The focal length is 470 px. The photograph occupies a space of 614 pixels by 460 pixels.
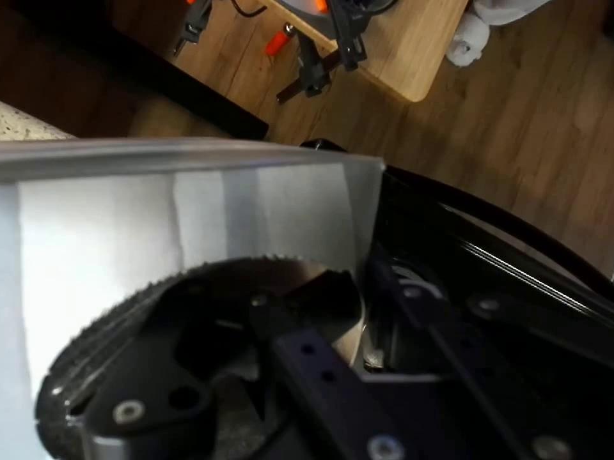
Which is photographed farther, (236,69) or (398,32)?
(236,69)

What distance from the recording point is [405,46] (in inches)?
23.67

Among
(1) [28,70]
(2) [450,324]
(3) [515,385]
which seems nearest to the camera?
(3) [515,385]

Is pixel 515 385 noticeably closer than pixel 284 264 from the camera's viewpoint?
Yes

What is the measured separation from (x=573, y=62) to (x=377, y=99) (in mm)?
920

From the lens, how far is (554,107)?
6.075 feet

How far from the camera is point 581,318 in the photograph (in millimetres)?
585

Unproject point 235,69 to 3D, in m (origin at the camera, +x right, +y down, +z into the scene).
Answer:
(-0.200, -0.445, 1.287)

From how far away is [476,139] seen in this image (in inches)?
66.60

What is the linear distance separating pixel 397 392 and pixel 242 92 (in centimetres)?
129.3

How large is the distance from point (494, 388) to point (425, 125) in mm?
1592

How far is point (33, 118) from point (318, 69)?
0.353m

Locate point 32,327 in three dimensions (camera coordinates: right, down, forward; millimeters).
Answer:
(-77, 27, 127)

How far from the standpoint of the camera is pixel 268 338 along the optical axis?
10.7 cm

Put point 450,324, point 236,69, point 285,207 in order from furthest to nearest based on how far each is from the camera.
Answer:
point 236,69, point 285,207, point 450,324

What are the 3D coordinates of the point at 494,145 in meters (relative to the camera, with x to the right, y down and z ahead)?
(0.666, -0.300, 1.728)

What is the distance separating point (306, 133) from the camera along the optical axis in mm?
1398

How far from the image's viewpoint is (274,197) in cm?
15.1

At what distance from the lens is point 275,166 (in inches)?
5.93

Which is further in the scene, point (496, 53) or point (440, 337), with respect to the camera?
point (496, 53)

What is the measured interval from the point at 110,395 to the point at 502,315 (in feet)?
0.306

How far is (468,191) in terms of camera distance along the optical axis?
5.540 ft

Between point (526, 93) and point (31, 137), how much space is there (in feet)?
5.880
